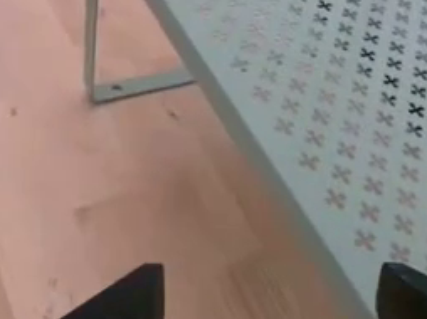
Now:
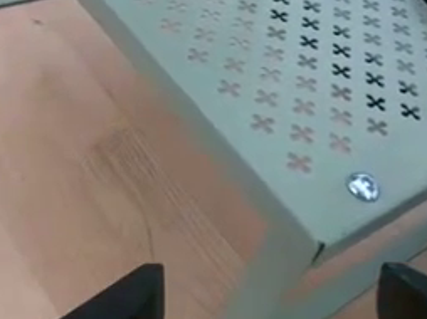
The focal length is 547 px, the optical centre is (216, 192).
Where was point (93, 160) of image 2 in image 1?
[226, 289]
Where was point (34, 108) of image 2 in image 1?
[168, 220]
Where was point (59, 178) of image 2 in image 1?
[193, 310]
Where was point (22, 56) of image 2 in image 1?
[157, 156]
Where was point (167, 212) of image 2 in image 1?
out of view
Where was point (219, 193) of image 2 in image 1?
out of view
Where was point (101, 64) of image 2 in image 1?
[235, 171]
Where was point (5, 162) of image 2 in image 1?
hidden
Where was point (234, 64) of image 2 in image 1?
out of view
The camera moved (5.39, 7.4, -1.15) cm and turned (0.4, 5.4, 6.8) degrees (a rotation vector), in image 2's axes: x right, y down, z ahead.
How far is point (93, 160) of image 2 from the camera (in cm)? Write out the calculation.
Match in image 1: (226, 289)
Lens distortion: small
Corrected for the turn = (226, 289) rotated by (-0.4, -5.4, -6.8) degrees = (186, 294)
Parallax in y = 294 - 160 = 134 px
Pixels from centre = 294 - 192 = 102 px
Depth = (focal length · move down - pixels from centre · move ahead) / parallax = (547 · 7.4 - 102 · (-1.15)) / 134 = (4047.8 - (-117.3)) / 134 = 4165.1 / 134 = 31.1 cm
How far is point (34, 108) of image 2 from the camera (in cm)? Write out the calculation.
Match in image 1: (168, 220)
Lens distortion: small
Corrected for the turn = (168, 220) rotated by (-0.4, -5.4, -6.8) degrees = (120, 233)
Parallax in y = 233 - 108 = 125 px
Pixels from centre = 233 - 192 = 41 px
Depth = (focal length · move down - pixels from centre · move ahead) / parallax = (547 · 7.4 - 41 · (-1.15)) / 125 = (4047.8 - (-47.15)) / 125 = 4094.95 / 125 = 32.8 cm
